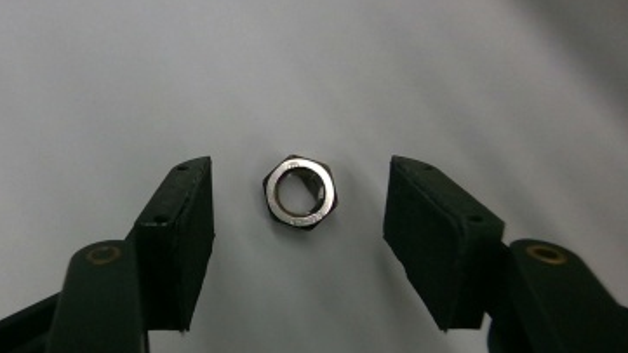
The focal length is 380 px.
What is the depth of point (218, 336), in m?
0.118
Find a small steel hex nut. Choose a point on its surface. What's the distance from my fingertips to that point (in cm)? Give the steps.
Where the fingertips would meet: pixel (298, 183), depth ~ 11.2 cm
Small steel hex nut: pixel (308, 169), depth ~ 11.6 cm
Forward = object depth - fingertip depth = 11.6 - 11.2 = 0.4 cm
Right of the fingertips ~ 0.3 cm
Down from the fingertips ~ -0.4 cm
Distance = sqrt(forward**2 + right**2 + down**2) = sqrt(0.4**2 + 0.3**2 + (-0.4)**2) = 0.6 cm
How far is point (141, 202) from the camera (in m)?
0.126
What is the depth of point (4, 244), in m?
0.125
